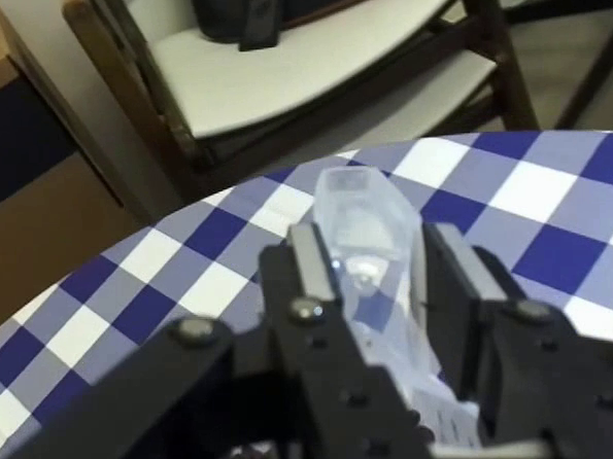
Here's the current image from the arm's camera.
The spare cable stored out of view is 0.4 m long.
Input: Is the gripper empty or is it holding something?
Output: It is holding a clear, see-through object between its jaws.
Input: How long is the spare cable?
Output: The spare cable is 0.4 m long.
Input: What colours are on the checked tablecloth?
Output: Blue and white
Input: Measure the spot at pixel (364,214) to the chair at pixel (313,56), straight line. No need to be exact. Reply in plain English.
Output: Close to 99 cm.
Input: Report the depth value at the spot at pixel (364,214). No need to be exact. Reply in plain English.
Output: About 18 cm from the camera.
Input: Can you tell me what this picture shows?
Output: A dark gripper holds a clear, see-through object over a round table with a checked cloth, with wooden-framed seating behind it.
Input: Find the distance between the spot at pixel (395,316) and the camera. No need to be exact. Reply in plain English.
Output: Estimated at 17 cm.
